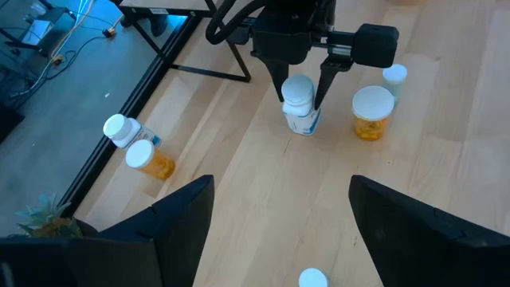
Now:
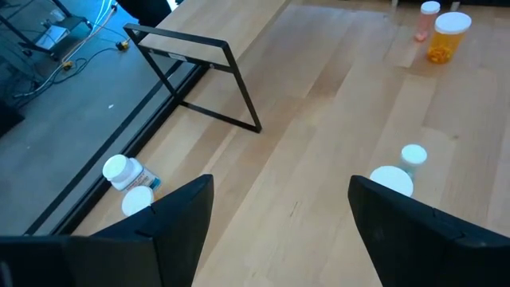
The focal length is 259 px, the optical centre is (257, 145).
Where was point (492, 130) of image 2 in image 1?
[474, 47]
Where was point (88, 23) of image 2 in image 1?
[71, 13]
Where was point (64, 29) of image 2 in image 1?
[48, 23]
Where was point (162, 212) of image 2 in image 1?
on the gripper
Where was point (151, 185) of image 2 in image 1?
[151, 140]
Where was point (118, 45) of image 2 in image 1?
[105, 32]
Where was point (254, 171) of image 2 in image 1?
[247, 118]
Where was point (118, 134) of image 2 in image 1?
hidden
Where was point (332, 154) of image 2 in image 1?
hidden
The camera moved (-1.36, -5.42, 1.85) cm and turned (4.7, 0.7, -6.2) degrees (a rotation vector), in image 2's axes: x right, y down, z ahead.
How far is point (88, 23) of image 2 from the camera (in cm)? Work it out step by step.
Same point in image 1: (71, 13)
Lens distortion: small
Corrected for the turn = (71, 13) rotated by (-4.7, -0.7, 6.2) degrees = (88, 19)
Shift in y = 19 − 23 = -4 px, too small to triangulate
Depth ≈ 288.1 cm
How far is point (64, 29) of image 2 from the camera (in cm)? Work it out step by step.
Same point in image 1: (48, 23)
Lens distortion: small
Corrected for the turn = (48, 23) rotated by (-4.7, -0.7, 6.2) degrees = (64, 26)
Shift in y = 26 − 29 = -3 px, too small to triangulate
Depth ≈ 276.4 cm
